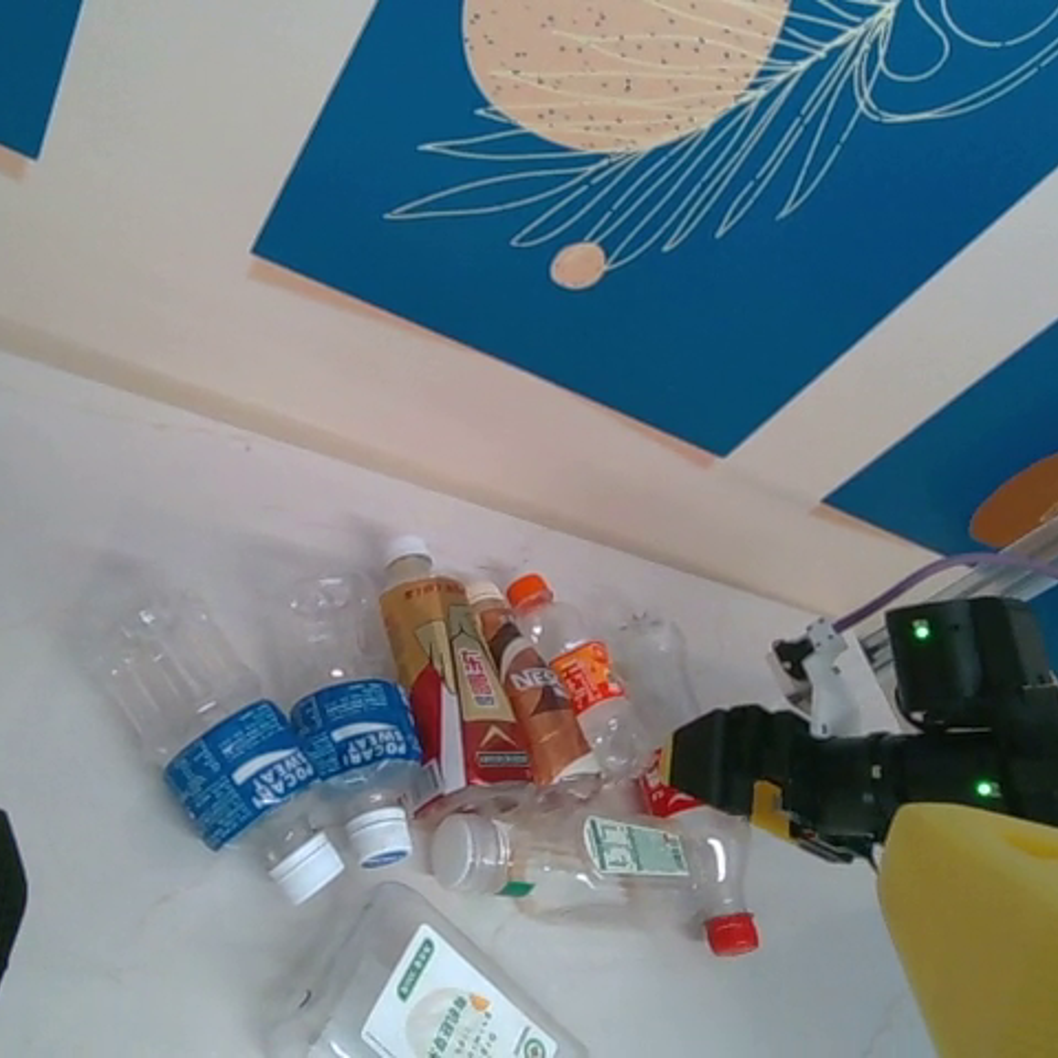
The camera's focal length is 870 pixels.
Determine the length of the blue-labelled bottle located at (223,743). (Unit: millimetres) I'd say 162 mm.
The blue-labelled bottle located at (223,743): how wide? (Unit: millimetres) My estimate is 61 mm.
